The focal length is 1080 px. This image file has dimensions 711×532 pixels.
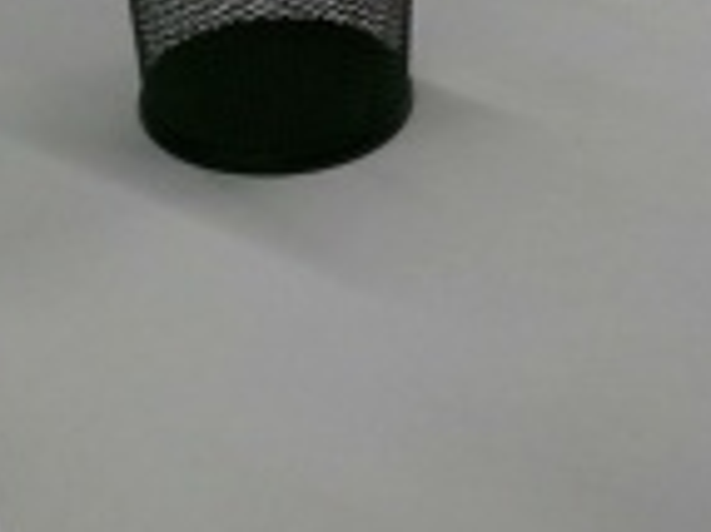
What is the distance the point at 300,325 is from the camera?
25.4cm

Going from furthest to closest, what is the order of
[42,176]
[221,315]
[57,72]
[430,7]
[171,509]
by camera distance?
[430,7]
[57,72]
[42,176]
[221,315]
[171,509]

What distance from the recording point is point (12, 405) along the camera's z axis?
0.236 m

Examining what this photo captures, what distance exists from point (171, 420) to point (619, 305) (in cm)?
10.8

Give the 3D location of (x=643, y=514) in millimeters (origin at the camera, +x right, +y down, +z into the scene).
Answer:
(56, 49, 209)

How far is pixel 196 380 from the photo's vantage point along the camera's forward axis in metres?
0.240

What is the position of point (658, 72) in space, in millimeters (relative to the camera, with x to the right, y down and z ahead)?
(96, -61, 345)

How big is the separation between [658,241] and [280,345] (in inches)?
3.99

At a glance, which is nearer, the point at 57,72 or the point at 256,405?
the point at 256,405

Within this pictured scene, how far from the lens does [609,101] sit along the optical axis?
0.331 metres

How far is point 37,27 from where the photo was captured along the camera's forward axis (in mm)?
376

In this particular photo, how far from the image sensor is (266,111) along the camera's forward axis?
0.293 metres

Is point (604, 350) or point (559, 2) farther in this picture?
point (559, 2)

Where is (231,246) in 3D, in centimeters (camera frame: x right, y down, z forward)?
(-3.2, -0.5, 27.8)

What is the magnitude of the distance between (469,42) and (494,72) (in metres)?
0.022

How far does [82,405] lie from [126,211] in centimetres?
7.1

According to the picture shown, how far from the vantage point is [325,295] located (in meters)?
0.263

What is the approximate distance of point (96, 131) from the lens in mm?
322

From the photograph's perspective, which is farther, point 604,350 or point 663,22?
point 663,22

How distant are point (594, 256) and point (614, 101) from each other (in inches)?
3.06

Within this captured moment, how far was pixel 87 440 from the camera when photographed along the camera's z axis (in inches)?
8.95

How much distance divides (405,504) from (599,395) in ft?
0.170

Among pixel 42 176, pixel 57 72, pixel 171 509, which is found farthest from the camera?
pixel 57 72
